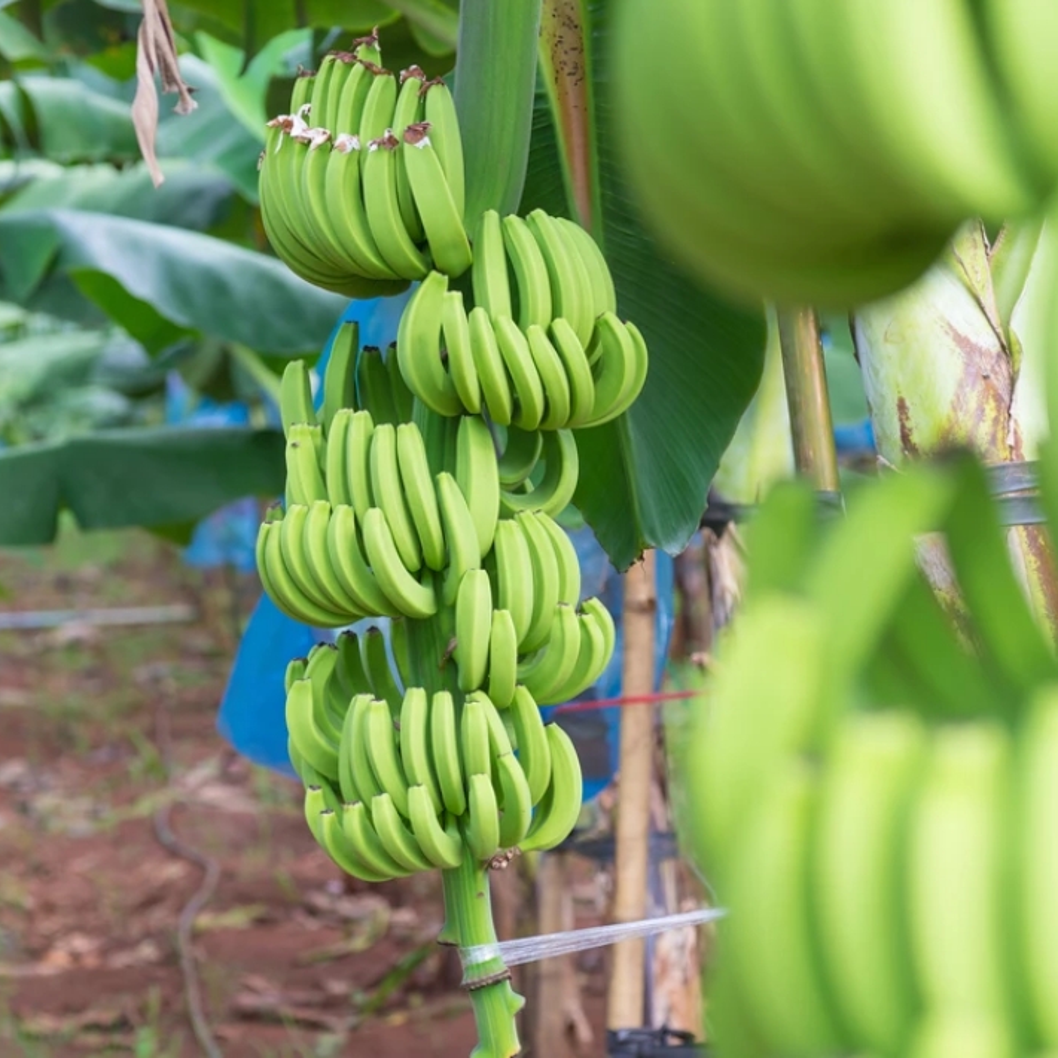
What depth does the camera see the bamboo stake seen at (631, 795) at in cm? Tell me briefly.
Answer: Around 373 centimeters.
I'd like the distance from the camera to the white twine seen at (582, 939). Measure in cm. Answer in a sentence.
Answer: Its depth is about 278 centimeters.
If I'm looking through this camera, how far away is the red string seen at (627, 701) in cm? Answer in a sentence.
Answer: I'd estimate 369 centimeters.
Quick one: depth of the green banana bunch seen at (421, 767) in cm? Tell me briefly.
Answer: Close to 270 centimeters.
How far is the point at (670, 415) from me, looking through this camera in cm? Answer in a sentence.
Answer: It's roughly 318 centimeters from the lens.
